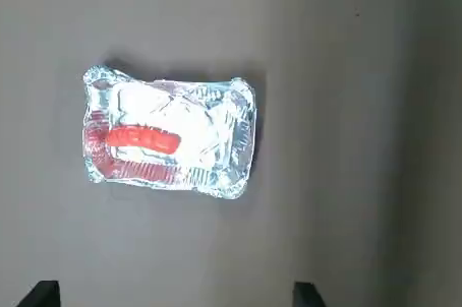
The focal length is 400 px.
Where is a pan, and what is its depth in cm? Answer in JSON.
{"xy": [214, 138], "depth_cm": 54.2}
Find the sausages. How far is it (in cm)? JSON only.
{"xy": [142, 138], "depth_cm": 54.5}
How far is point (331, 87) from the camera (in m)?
0.54
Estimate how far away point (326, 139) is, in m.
0.55
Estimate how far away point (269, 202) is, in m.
0.58
